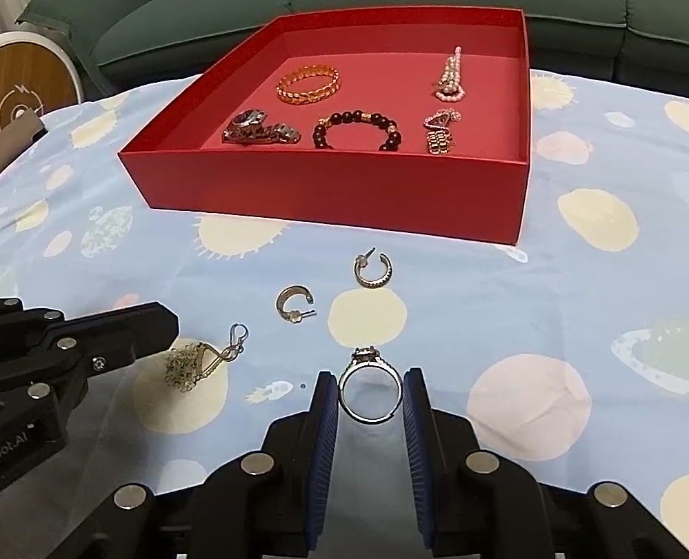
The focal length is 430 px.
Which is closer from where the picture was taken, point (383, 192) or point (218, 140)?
point (383, 192)

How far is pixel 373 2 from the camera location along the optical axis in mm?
727

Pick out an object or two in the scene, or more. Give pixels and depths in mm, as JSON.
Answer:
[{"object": "small stone setting", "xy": [370, 392], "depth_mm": 163}, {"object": "filigree drop earring", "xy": [199, 360], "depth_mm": 188}]

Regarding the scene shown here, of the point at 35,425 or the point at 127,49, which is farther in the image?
the point at 127,49

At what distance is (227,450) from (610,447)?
14.9 cm

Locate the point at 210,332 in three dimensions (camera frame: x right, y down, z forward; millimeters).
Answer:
(-65, 26, 198)

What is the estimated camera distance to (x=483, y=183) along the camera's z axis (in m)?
0.171

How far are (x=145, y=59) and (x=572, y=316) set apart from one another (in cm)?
120.9

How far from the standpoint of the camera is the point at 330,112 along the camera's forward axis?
1.013 ft

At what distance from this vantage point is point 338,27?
357 millimetres

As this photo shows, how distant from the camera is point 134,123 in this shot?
38.6 cm

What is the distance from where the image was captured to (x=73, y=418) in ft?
0.585

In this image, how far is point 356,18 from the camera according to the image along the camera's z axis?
0.345 metres

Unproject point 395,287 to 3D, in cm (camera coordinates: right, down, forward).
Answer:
(2.3, 0.4, 19.3)

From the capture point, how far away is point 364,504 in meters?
0.135

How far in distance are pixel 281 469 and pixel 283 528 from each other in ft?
0.049

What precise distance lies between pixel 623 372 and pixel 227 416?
0.165m

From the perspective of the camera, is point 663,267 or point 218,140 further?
point 218,140
